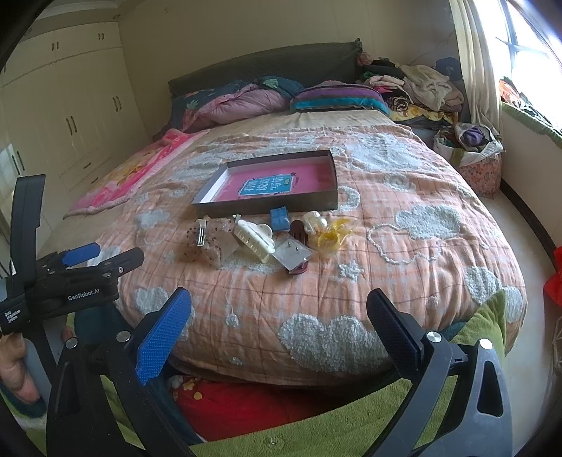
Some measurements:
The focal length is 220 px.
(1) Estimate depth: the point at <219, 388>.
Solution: 28 centimeters.
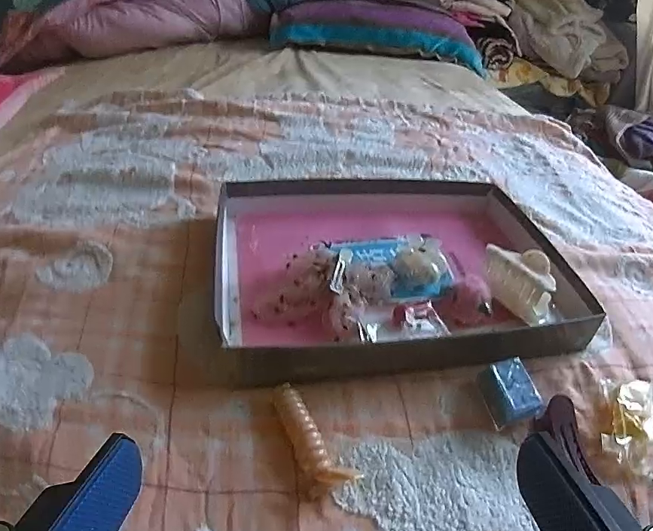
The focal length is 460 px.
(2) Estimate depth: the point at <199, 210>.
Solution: 47 centimeters.
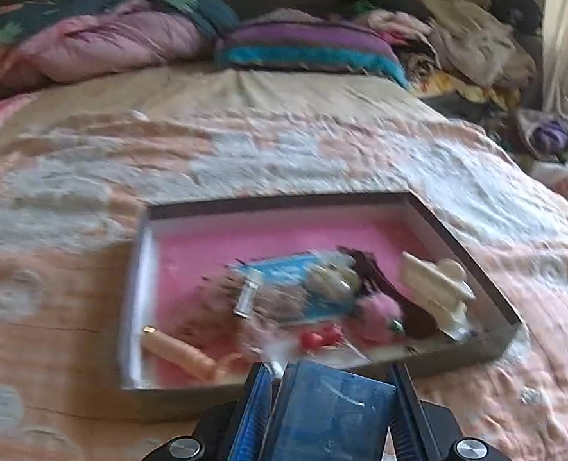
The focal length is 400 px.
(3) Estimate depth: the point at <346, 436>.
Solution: 9 centimeters.
